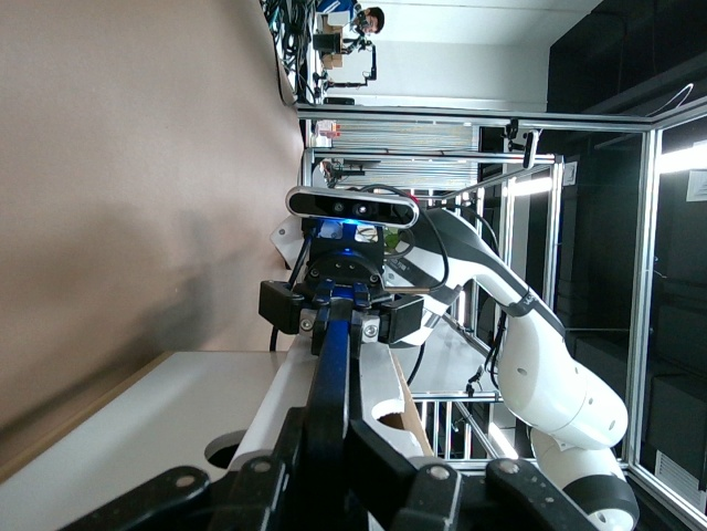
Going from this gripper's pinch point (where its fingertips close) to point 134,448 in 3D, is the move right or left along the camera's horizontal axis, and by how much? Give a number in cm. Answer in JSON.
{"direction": "left", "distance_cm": 10.6}

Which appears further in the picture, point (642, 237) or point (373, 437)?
point (642, 237)

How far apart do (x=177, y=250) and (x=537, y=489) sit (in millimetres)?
391

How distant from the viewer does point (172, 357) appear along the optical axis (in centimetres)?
35.9

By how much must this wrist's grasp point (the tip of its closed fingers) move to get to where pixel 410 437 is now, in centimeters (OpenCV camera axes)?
(3.3, 0.9, 1.7)

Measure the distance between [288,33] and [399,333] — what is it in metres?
1.009

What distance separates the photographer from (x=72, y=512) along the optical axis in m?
0.177

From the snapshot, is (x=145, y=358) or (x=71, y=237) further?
(x=145, y=358)

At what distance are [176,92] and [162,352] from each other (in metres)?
0.245

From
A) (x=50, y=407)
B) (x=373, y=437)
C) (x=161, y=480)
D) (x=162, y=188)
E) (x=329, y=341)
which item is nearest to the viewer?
(x=161, y=480)

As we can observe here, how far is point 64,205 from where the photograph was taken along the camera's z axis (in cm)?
24.8

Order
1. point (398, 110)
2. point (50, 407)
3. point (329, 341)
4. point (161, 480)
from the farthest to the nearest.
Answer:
1. point (398, 110)
2. point (50, 407)
3. point (329, 341)
4. point (161, 480)

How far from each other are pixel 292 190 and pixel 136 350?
0.579ft

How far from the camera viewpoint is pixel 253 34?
2.400 feet

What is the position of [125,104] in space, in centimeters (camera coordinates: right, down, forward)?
(-17.2, -12.3, 31.5)

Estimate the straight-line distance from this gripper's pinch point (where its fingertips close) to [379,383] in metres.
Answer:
0.075

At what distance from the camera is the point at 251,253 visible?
742 millimetres

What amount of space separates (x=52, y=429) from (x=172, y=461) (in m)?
0.088

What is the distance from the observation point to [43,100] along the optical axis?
0.752ft

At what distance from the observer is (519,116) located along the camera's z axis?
1330 millimetres

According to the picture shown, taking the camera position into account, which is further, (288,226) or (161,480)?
(288,226)

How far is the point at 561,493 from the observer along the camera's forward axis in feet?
0.319

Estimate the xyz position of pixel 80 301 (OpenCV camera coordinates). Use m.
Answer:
(-0.172, 0.019, 0.263)

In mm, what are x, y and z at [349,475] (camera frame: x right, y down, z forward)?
(-2, 61, 126)

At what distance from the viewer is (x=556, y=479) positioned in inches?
26.38

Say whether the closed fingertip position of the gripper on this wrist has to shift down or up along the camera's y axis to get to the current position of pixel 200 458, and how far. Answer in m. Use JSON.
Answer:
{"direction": "down", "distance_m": 0.031}

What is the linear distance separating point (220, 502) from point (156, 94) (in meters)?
0.359
